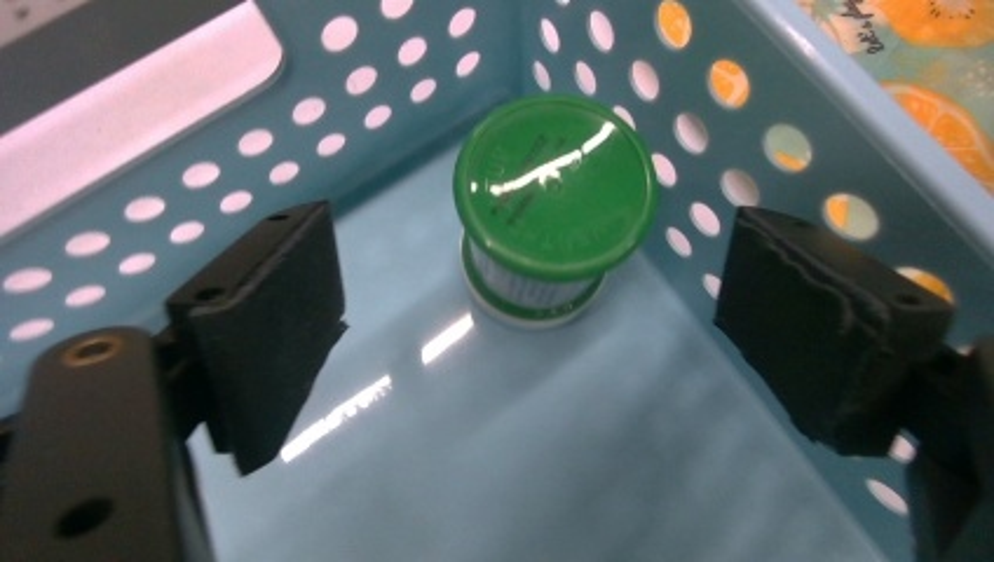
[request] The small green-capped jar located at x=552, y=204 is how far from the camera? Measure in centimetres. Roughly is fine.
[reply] About 10 cm.
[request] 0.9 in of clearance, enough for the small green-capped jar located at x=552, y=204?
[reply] no
